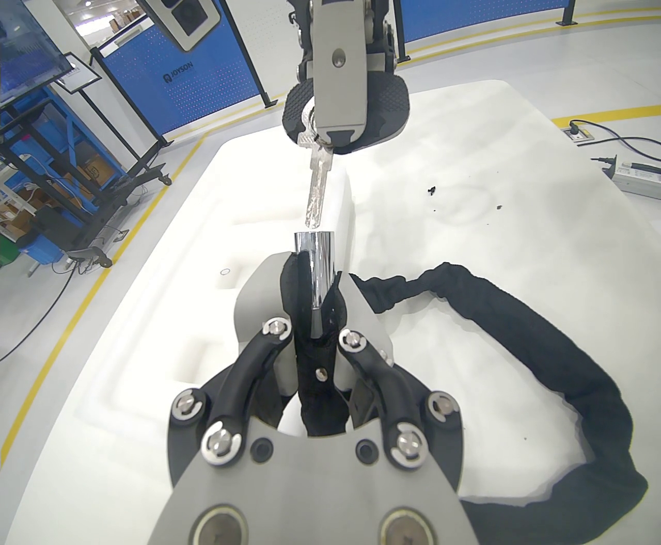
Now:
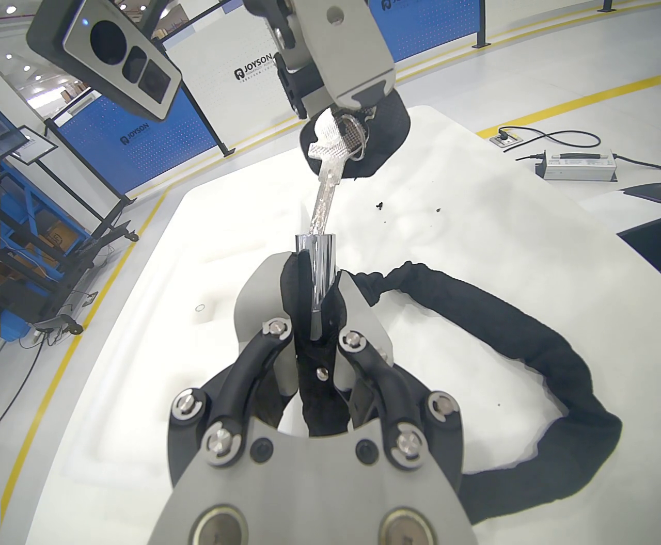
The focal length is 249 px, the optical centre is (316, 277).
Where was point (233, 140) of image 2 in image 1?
[276, 91]
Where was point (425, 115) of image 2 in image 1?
[495, 91]
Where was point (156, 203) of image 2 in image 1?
[192, 148]
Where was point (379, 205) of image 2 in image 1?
[431, 190]
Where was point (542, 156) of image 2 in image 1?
[612, 160]
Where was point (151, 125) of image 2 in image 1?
[194, 64]
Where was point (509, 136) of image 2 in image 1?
[580, 131]
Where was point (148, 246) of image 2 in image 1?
[181, 192]
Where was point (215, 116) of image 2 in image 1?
[261, 62]
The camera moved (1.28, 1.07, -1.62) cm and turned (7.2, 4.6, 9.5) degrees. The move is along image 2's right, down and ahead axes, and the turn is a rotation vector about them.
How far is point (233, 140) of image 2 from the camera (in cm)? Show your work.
Match in image 1: (276, 91)
Lens distortion: too large to triangulate
Depth by eye ≈ 294.9 cm
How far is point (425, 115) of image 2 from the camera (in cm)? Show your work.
Match in image 1: (495, 91)
Lens distortion: too large to triangulate
Depth by eye ≈ 48.1 cm
